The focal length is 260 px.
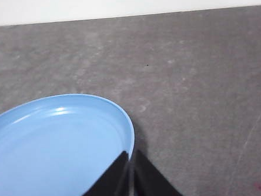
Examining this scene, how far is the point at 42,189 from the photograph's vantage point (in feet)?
0.871

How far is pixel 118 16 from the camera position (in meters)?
0.717

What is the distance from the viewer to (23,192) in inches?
10.43

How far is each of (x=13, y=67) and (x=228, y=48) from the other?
41.2 centimetres

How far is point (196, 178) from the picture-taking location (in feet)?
0.832

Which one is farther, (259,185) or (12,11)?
(12,11)

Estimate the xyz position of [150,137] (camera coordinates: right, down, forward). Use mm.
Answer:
(24, 46, 310)

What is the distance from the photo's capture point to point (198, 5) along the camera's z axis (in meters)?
0.672

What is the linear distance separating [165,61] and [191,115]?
0.158 meters

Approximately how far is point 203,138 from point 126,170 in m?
0.212

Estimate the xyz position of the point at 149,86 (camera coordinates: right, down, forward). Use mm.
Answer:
(29, -17, 404)

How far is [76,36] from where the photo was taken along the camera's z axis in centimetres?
63.5

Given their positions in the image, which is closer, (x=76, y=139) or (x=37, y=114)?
(x=76, y=139)

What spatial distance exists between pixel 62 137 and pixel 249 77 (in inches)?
10.82

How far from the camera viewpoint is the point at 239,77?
1.283 feet

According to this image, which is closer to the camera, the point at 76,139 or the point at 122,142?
the point at 122,142

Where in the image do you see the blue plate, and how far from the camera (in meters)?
(37, 161), 0.299 meters

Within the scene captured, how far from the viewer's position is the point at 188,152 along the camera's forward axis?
0.282 m
